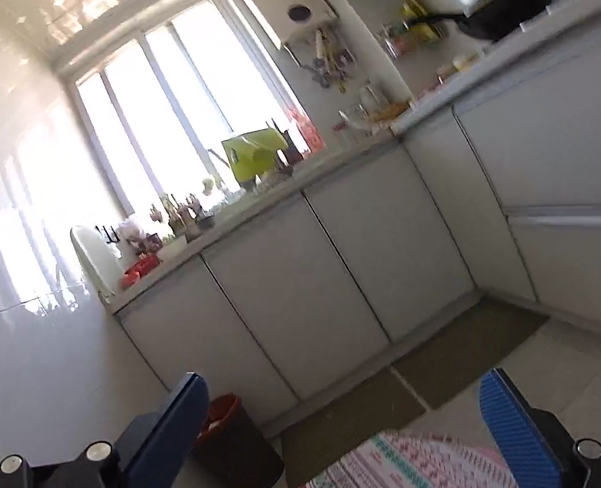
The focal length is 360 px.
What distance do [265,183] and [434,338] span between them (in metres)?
1.024

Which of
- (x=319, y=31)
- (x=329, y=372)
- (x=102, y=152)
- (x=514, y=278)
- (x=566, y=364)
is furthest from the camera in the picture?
(x=102, y=152)

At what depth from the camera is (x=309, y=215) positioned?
1.200 m

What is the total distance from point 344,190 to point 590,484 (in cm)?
119.0

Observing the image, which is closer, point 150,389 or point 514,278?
point 514,278

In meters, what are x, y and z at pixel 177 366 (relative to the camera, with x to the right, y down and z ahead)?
(-0.453, 0.429, 1.184)

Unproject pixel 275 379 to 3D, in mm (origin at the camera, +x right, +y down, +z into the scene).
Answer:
(-99, 484, 1218)

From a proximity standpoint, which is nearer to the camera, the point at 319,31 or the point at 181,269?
the point at 181,269

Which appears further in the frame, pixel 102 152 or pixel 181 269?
pixel 102 152

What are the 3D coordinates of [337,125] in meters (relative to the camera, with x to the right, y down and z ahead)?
(0.174, -0.594, 1.710)

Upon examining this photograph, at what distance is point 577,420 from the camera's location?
1.754 ft

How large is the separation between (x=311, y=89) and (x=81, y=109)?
4.454 feet

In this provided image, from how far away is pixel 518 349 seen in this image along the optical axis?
895mm

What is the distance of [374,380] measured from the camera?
123.5cm

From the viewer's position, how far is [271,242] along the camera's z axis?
119.3 centimetres

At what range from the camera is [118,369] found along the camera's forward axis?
979 mm

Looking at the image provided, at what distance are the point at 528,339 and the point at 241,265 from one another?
0.959m

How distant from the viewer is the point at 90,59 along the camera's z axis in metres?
1.730

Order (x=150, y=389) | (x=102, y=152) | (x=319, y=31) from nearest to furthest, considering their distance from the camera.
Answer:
(x=150, y=389)
(x=319, y=31)
(x=102, y=152)

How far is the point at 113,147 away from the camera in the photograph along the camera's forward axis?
177.9 centimetres

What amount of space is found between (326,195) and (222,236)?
0.375m

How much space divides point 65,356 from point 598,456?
3.394 feet

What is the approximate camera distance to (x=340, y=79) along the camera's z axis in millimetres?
1702
